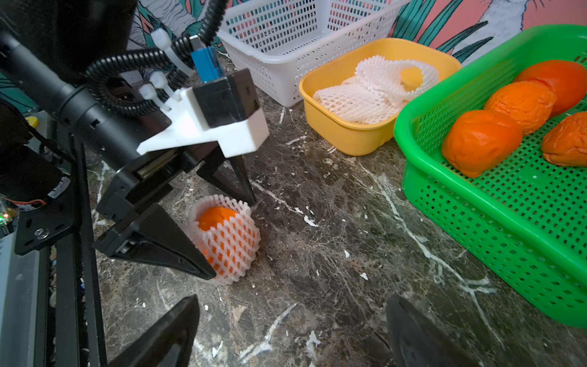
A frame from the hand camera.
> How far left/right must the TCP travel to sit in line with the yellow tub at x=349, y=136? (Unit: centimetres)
7.9 centimetres to the right.
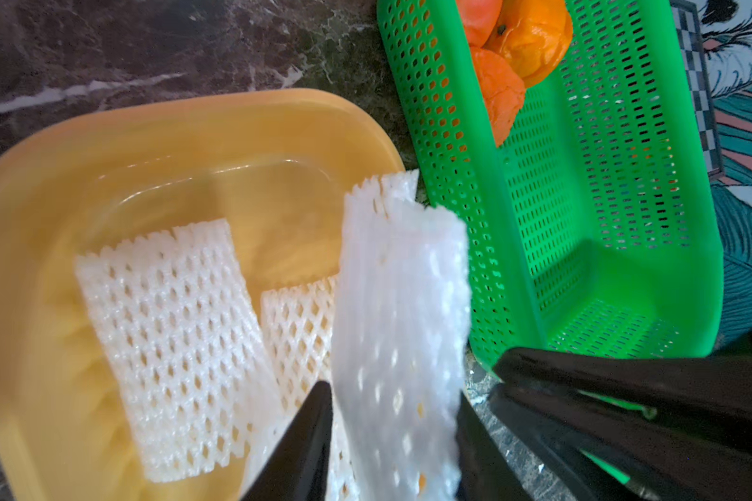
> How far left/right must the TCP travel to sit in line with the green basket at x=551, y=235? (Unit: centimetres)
17.0 centimetres to the right.
